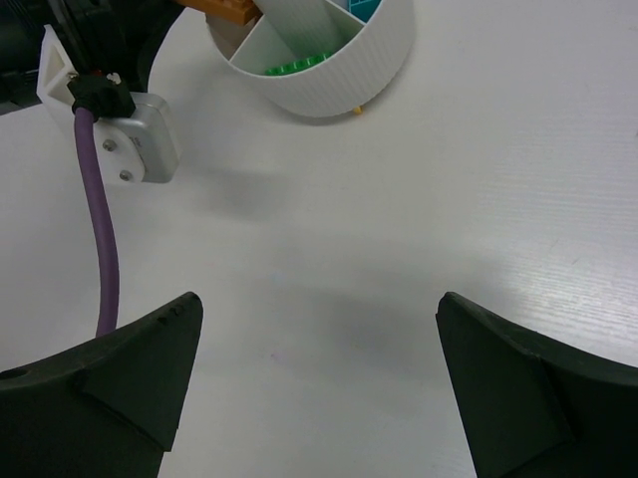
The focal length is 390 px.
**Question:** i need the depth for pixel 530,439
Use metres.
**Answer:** 0.083 metres

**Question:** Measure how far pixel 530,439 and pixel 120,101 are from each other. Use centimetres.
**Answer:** 19.1 centimetres

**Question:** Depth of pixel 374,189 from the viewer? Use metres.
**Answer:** 0.327 metres

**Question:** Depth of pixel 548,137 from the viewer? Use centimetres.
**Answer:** 28.1 centimetres

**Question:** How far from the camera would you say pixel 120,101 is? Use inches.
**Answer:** 6.7 inches

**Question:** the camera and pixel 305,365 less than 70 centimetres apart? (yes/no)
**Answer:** Yes

